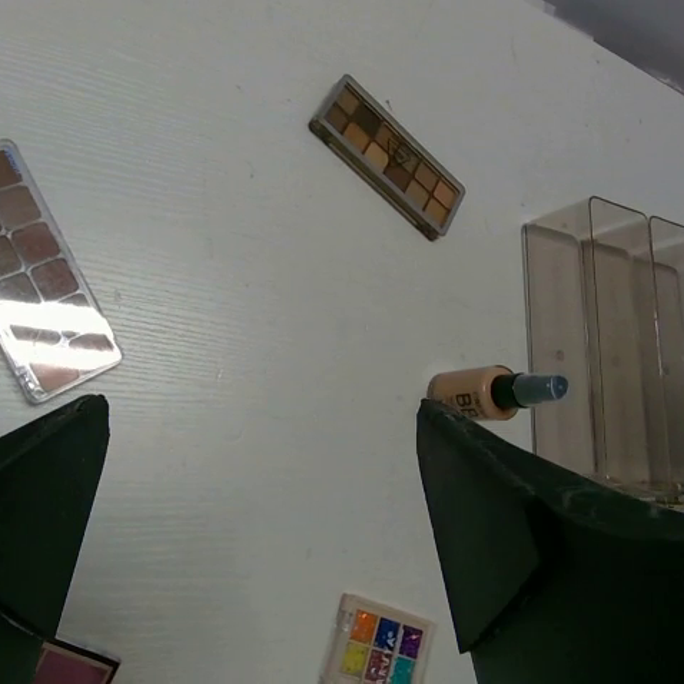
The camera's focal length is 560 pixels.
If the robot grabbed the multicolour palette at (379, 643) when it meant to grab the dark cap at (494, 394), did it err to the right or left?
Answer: left
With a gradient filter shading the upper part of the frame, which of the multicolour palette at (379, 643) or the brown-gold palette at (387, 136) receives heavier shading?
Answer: the brown-gold palette
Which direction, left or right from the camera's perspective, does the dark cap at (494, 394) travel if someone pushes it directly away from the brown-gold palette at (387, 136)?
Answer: right
